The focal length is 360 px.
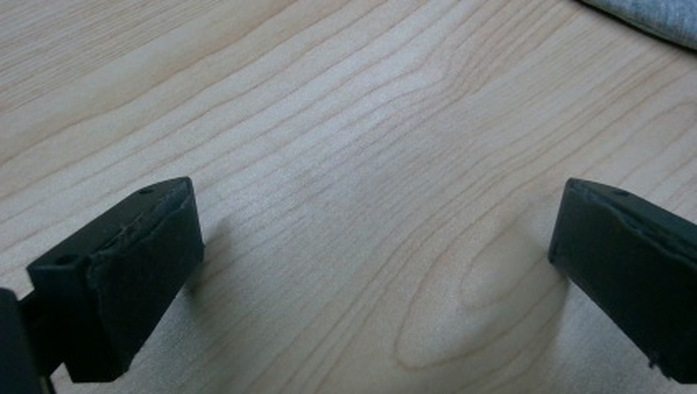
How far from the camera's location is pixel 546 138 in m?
0.114

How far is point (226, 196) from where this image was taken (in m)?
0.103

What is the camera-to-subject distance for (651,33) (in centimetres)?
13.0

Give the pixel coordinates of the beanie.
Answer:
(656,17)

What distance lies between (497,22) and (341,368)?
0.426ft

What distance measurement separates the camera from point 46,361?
5.4 centimetres

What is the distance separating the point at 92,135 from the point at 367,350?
0.340 ft

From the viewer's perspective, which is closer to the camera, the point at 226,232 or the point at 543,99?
the point at 226,232

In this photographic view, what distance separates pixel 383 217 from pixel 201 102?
0.070 m

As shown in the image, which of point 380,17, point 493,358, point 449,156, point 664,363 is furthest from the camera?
point 380,17

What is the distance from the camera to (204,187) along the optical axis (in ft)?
0.341

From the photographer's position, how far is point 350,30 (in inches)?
5.08

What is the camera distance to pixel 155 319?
0.222 feet

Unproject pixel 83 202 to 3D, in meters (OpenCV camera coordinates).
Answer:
(-0.076, 0.002, 0.101)

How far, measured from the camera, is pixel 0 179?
103 millimetres

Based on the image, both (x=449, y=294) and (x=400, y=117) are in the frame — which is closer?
(x=449, y=294)

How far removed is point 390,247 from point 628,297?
0.053m

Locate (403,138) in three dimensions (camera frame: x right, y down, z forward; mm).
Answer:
(17, -18, 112)
